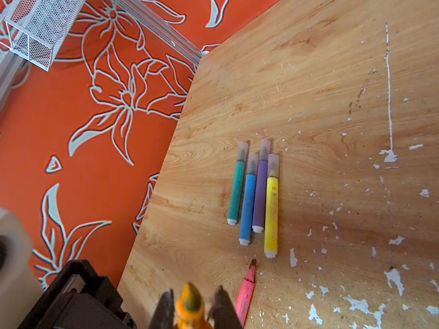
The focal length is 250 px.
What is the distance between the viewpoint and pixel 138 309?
50.8 cm

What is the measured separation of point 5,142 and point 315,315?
673 millimetres

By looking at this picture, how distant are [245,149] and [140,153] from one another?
0.401 m

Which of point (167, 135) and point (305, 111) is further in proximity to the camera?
point (167, 135)

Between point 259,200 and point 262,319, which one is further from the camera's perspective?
point 259,200

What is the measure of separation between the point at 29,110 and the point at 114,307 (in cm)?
58.0

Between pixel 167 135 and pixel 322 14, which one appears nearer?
pixel 322 14

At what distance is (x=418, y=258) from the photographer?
0.712 feet

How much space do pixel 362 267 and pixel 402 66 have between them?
20.4 centimetres

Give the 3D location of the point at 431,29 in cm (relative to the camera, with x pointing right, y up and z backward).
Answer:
(21.8, 13.1, -28.1)

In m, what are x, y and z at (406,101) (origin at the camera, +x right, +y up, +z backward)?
(0.187, 0.059, -0.271)

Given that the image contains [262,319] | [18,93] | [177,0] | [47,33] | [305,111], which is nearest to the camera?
[262,319]

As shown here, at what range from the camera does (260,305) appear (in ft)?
0.996

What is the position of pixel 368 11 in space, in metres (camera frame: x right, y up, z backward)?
(0.197, 0.193, -0.354)

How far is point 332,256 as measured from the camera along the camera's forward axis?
10.43 inches

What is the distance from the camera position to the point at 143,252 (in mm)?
590

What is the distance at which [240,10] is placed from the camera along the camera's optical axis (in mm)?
640

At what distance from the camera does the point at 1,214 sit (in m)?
0.086

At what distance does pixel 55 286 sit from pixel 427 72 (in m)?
0.365

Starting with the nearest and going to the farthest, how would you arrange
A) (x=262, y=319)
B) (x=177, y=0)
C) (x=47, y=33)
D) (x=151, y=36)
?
1. (x=262, y=319)
2. (x=47, y=33)
3. (x=177, y=0)
4. (x=151, y=36)

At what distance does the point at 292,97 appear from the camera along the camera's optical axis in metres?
0.401

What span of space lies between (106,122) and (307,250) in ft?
1.949

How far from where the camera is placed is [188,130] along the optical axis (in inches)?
25.98
